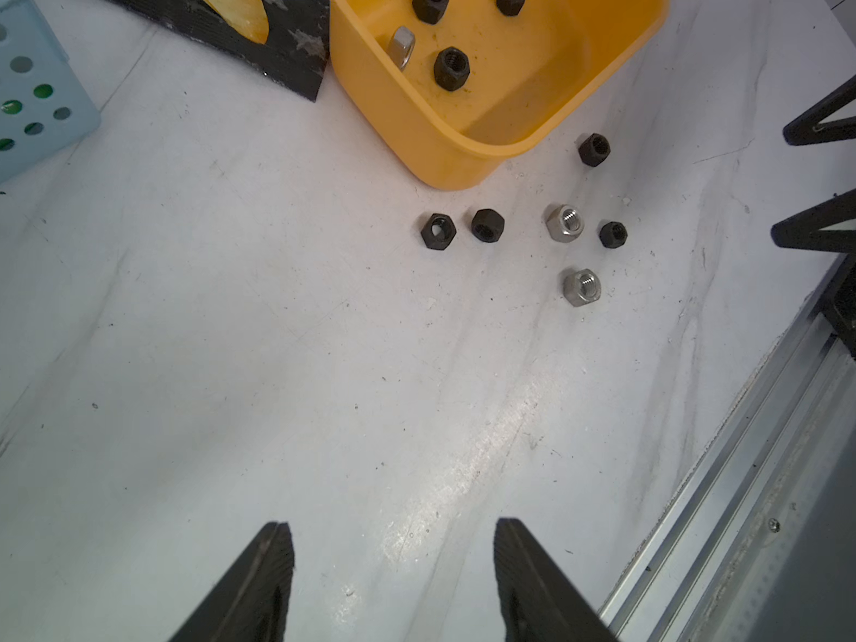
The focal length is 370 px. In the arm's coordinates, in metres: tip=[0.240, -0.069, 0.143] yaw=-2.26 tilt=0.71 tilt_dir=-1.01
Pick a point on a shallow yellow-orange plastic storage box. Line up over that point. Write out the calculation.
Shallow yellow-orange plastic storage box: at (545, 55)
Going straight down, the gripper lands at: (322, 460)
Offset right in the picture ≈ 0.175 m
Offset up in the picture ≈ 0.299 m
Picture right, in the arm's axes = (cos(yaw), sin(yaw)) = (cos(-2.26), sin(-2.26)) = (-0.636, -0.772)
Picture up, in the arm's axes = (-sin(yaw), cos(yaw)) = (0.772, -0.636)
Move = offset right · picture right + offset up · picture up = 0.175 · (-0.636, -0.772) + 0.299 · (0.772, -0.636) = (0.120, -0.325) m
New position = tip + move = (0.240, -0.069) + (0.120, -0.325) = (0.360, -0.394) m
Distance to move = √(0.120² + (-0.325)²) = 0.346 m
Lined up before moving (within 0.02 m)? 0.346 ≥ 0.02, so no
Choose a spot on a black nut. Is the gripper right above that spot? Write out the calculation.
Black nut: at (450, 62)
Going straight down, the gripper lands at: (322, 460)
Offset right in the picture ≈ 0.086 m
Offset up in the picture ≈ 0.267 m
Picture right, in the arm's axes = (cos(yaw), sin(yaw)) = (cos(-2.26), sin(-2.26)) = (-0.636, -0.772)
Picture up, in the arm's axes = (-sin(yaw), cos(yaw)) = (0.772, -0.636)
Move = offset right · picture right + offset up · picture up = 0.086 · (-0.636, -0.772) + 0.267 · (0.772, -0.636) = (0.151, -0.236) m
New position = tip + move = (0.240, -0.069) + (0.151, -0.236) = (0.391, -0.305) m
Distance to move = √(0.151² + (-0.236)²) = 0.280 m
Lined up (within 0.02 m)? 0.280 ≥ 0.02, so no
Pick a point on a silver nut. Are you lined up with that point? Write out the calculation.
Silver nut: at (580, 288)
Going straight down, the gripper lands at: (322, 460)
Offset right in the picture ≈ 0.187 m
Offset up in the picture ≈ 0.110 m
Picture right, in the arm's axes = (cos(yaw), sin(yaw)) = (cos(-2.26), sin(-2.26)) = (-0.636, -0.772)
Picture up, in the arm's axes = (-sin(yaw), cos(yaw)) = (0.772, -0.636)
Move = offset right · picture right + offset up · picture up = 0.187 · (-0.636, -0.772) + 0.110 · (0.772, -0.636) = (-0.034, -0.214) m
New position = tip + move = (0.240, -0.069) + (-0.034, -0.214) = (0.206, -0.283) m
Distance to move = √((-0.034)² + (-0.214)²) = 0.217 m
Lined up (within 0.02 m)? 0.217 ≥ 0.02, so no
